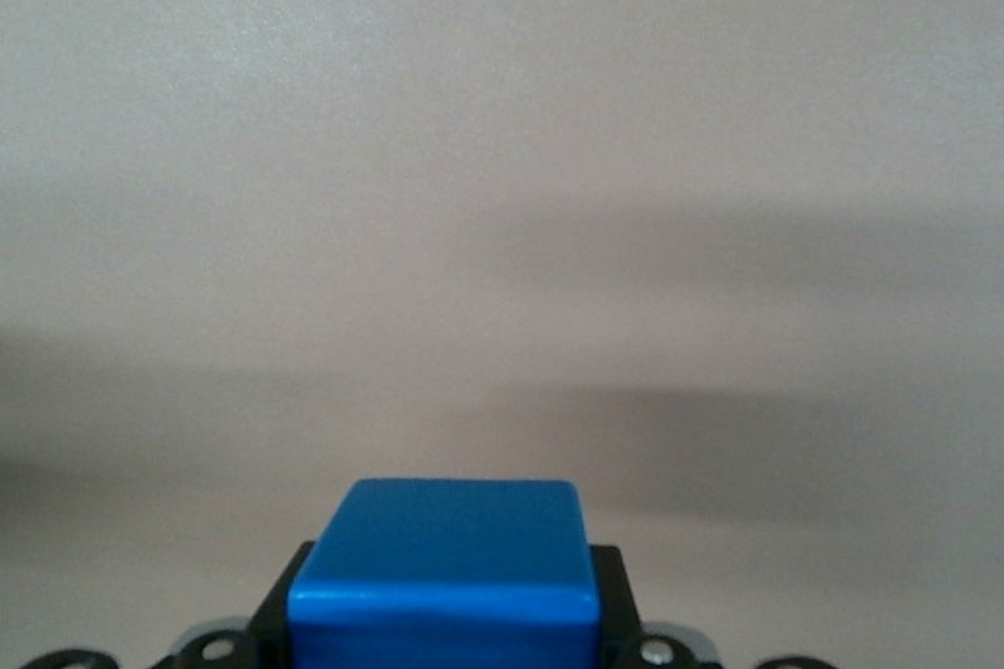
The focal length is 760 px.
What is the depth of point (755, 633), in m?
0.322
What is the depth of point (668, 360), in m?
0.294
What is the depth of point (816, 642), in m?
0.321
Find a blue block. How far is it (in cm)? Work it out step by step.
Location: (446, 605)
Endpoints: (290, 627), (598, 627)
Size in the image = 598 - 290 = 308 px
Actual size ~ 5.0 cm
Distance = focal length * actual size / size in the image = 760 * 5.0 / 308 = 12.3 cm
